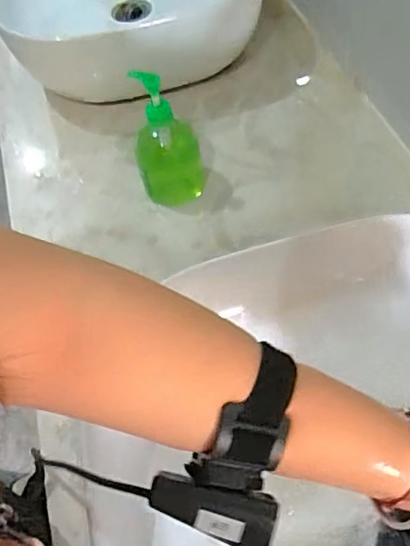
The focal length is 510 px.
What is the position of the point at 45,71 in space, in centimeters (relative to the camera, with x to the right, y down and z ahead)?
(-22.3, -28.4, 73.3)

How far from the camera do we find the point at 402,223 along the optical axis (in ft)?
1.461

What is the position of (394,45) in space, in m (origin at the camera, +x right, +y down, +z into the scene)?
(0.325, -0.389, 0.869)

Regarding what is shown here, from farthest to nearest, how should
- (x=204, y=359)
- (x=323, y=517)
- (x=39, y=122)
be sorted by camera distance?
1. (x=39, y=122)
2. (x=323, y=517)
3. (x=204, y=359)

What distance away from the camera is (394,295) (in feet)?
1.558

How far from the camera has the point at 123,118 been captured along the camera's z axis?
30.51 inches

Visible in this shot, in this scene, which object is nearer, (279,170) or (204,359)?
(204,359)

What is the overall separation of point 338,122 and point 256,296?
337mm

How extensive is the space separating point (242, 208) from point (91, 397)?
1.448 feet

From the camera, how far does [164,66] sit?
722 mm

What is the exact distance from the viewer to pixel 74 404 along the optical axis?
9.88 inches

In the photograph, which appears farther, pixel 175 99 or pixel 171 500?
pixel 175 99

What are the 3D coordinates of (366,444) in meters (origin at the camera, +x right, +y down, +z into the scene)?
(0.085, 0.090, 0.266)

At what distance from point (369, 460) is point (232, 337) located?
0.098 metres

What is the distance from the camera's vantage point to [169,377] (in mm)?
248

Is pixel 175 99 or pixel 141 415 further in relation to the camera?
pixel 175 99

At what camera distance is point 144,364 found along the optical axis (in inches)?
9.62

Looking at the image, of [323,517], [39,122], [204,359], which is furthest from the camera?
[39,122]

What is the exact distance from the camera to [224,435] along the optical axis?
0.260m

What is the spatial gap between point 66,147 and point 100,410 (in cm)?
59.8

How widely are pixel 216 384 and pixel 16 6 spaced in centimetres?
117.4

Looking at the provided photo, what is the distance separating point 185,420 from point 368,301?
28.7 cm

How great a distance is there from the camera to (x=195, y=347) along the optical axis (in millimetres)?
254
